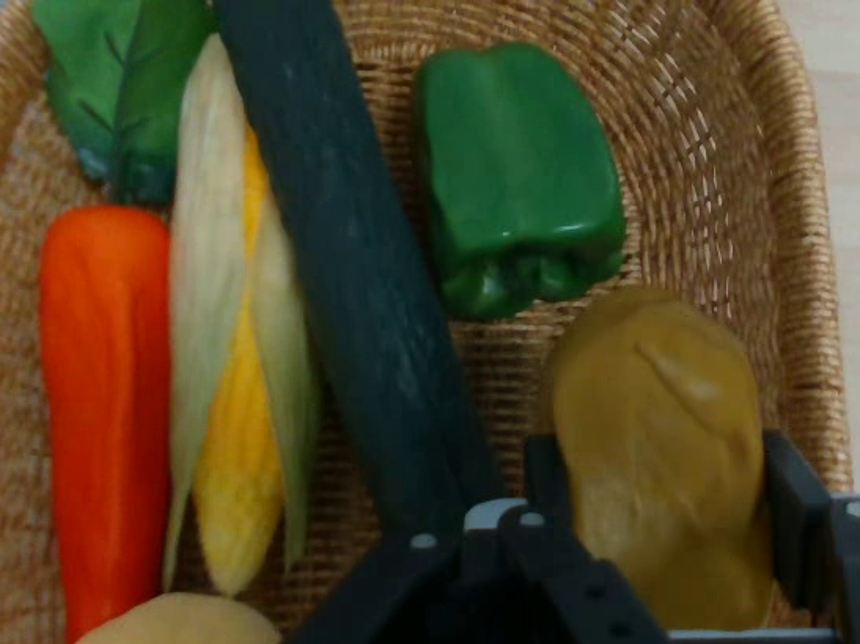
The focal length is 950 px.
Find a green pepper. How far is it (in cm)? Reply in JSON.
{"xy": [511, 173], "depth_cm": 28.5}
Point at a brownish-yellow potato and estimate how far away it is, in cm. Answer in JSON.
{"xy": [670, 454], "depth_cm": 18.1}
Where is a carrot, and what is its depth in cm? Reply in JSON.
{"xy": [104, 391], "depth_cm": 29.3}
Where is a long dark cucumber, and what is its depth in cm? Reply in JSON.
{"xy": [356, 299], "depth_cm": 27.1}
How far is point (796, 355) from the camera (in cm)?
26.9
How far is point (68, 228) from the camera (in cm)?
30.0
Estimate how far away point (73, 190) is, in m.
0.327
